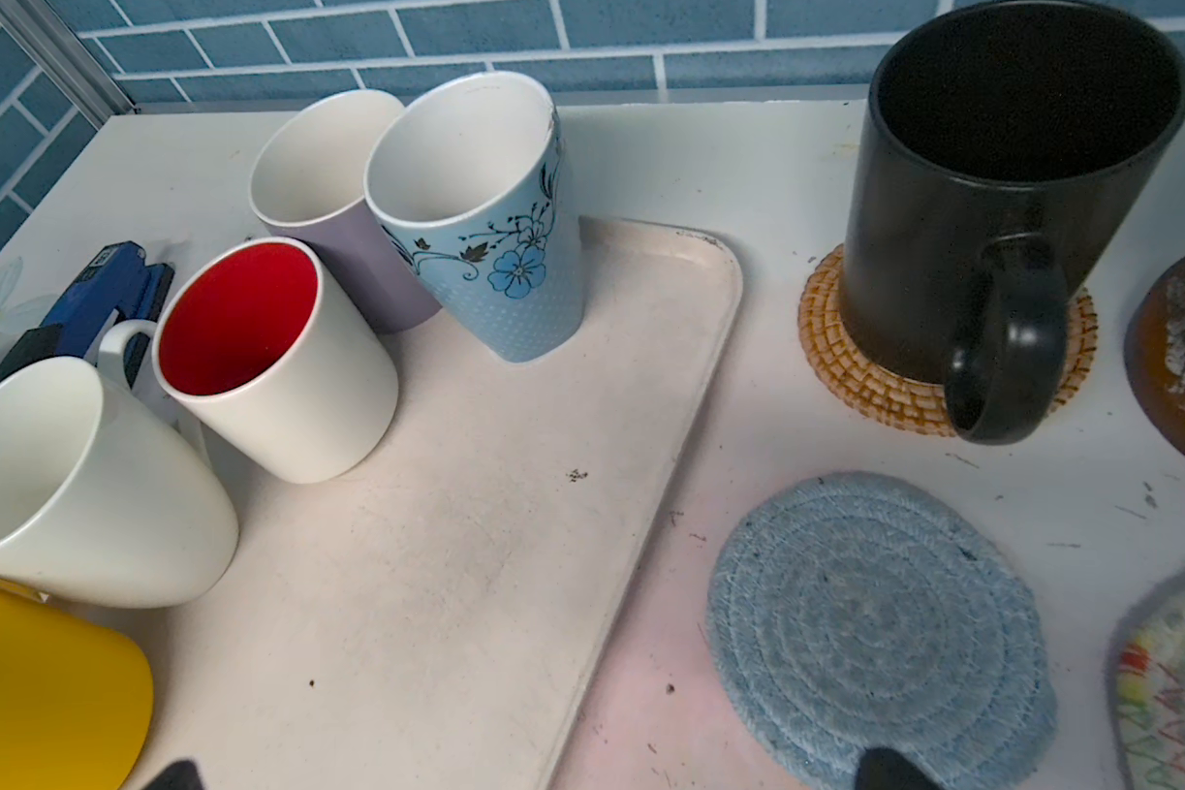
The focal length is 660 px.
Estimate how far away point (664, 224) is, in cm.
35.4
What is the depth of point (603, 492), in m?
0.285
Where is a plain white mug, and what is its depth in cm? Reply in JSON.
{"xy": [70, 497], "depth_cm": 23.7}
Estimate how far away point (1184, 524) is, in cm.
22.0
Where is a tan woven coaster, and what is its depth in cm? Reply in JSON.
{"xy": [896, 400], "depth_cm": 26.4}
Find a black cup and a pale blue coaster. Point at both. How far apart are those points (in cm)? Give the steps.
Black cup: pixel (1025, 98), depth ≈ 22.8 cm
Pale blue coaster: pixel (870, 615), depth ≈ 22.9 cm
Offset in the image plane ≈ 17.7 cm
Depth offset = 22.9 - 22.8 = 0.1 cm
Distance = √(offset in the image plane² + depth offset²) = √(17.7² + 0.1²) = 17.7 cm
